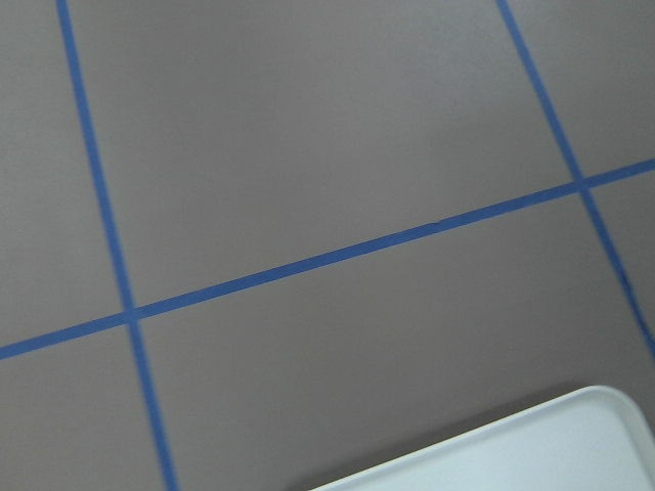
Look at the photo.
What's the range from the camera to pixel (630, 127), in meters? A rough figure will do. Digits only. 0.43
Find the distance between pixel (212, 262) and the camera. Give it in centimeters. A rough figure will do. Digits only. 40
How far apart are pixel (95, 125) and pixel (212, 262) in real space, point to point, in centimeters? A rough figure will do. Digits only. 17
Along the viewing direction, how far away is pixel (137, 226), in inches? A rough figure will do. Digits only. 16
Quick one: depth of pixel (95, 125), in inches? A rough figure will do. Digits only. 17
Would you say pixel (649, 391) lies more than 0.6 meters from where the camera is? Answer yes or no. no
